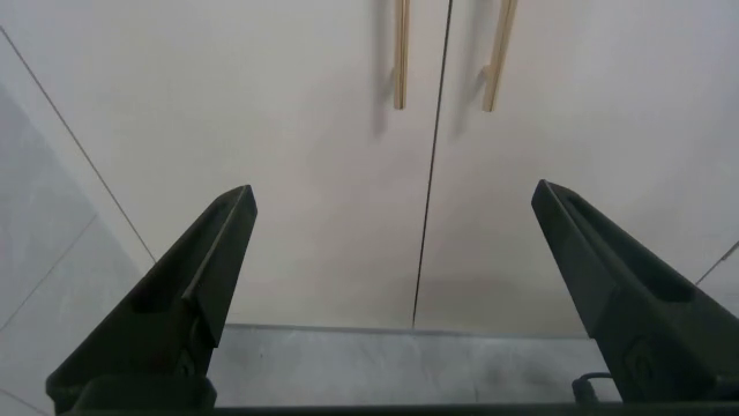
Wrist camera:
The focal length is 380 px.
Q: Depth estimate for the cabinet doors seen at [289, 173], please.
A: 43.1 cm
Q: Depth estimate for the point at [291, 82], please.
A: 35.0 cm
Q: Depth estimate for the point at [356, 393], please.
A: 73.9 cm
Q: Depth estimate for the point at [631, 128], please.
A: 38.2 cm
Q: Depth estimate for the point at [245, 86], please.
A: 35.2 cm
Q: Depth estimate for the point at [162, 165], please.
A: 42.2 cm
